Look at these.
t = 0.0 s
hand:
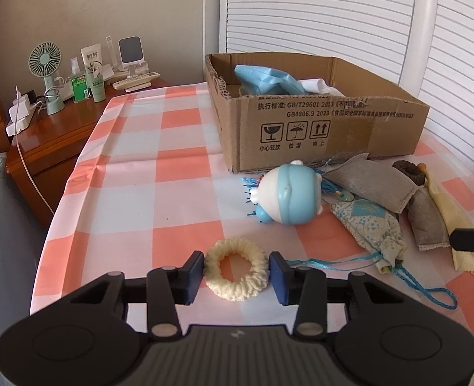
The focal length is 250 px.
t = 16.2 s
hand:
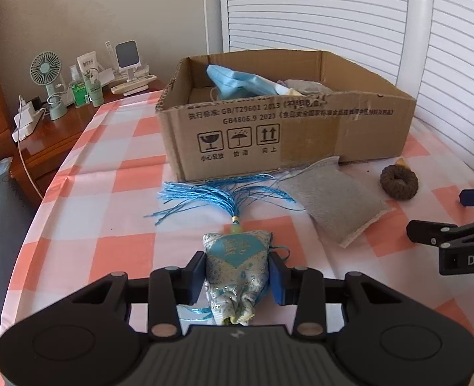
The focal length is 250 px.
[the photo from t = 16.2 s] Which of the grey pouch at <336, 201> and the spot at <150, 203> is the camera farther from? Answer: The spot at <150, 203>
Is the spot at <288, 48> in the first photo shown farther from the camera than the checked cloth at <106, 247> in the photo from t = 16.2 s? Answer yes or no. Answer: Yes
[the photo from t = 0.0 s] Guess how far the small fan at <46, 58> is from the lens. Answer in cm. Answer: Approx. 44.6 centimeters
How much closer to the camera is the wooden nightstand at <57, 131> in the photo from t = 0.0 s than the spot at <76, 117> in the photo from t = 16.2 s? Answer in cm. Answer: 9.6 centimeters
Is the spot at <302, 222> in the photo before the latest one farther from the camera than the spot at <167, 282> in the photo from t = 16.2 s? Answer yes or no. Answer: Yes
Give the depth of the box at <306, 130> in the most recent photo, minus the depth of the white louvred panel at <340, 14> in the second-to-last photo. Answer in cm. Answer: -26.5 centimeters
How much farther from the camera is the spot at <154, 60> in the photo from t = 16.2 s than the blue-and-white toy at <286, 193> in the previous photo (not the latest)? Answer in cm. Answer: 66.9 centimeters
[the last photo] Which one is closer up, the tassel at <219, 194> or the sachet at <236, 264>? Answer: The sachet
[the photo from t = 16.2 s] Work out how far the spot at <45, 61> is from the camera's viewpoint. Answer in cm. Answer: Approx. 47.5 centimeters
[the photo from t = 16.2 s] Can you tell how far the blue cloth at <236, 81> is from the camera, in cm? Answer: Approx. 26.8 centimeters
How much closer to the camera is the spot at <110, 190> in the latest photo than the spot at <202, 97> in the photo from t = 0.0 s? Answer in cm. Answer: 16.1 centimeters
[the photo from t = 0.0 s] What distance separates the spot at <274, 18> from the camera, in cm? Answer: Approx. 64.7 centimeters
